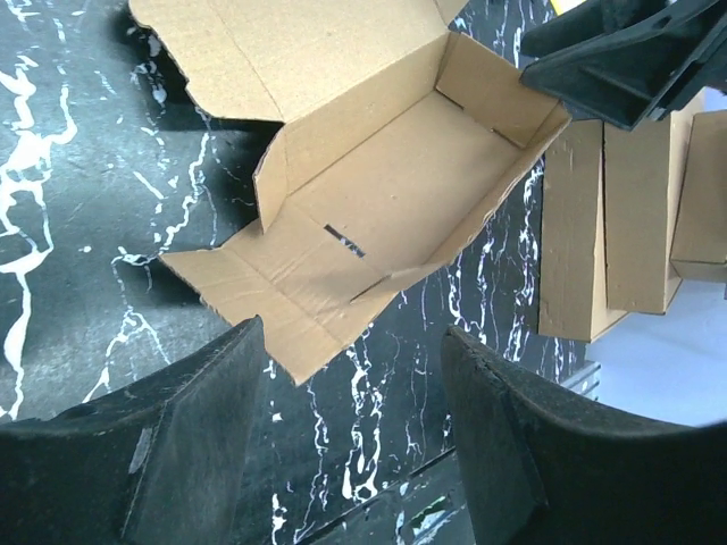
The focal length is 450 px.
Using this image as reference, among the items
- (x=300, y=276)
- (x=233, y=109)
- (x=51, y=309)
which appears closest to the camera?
(x=51, y=309)

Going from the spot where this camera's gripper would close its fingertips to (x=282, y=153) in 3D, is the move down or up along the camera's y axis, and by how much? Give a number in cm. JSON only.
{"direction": "up", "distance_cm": 8.5}

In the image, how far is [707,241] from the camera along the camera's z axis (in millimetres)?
485

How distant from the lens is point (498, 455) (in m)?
0.09

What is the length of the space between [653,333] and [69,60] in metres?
0.79

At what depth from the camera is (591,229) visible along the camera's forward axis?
509mm

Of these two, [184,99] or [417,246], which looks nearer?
[184,99]

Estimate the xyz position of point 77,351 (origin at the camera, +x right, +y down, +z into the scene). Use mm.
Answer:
(-126, 35, 200)

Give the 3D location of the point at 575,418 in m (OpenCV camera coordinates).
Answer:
(0.035, 0.023, 0.070)

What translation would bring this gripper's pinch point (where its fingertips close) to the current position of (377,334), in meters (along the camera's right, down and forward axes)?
(0.019, 0.027, 0.197)

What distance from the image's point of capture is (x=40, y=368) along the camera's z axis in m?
0.19

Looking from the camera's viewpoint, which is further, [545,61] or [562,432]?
[545,61]

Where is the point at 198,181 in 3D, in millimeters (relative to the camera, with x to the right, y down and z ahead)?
(-82, -49, 233)

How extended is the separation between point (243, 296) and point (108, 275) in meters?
0.06

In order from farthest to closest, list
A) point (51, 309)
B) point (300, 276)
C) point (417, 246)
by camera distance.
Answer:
point (417, 246) > point (300, 276) > point (51, 309)

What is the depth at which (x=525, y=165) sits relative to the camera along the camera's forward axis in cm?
28.8

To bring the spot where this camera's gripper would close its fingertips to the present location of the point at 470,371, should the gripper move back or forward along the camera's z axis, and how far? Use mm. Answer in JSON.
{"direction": "back", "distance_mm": 43}

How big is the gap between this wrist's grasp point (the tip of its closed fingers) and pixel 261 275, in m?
0.10

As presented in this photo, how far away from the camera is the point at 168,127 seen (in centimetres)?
21.9

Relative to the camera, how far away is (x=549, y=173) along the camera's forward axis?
0.53 metres

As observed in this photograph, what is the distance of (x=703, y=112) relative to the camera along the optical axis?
508 mm

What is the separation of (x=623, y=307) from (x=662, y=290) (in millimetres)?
49

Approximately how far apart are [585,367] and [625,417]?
0.74 m

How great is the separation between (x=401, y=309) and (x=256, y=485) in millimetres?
168

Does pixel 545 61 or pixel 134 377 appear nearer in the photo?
pixel 134 377

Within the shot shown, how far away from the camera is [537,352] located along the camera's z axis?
0.57 m

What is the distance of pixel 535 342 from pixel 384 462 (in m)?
0.29
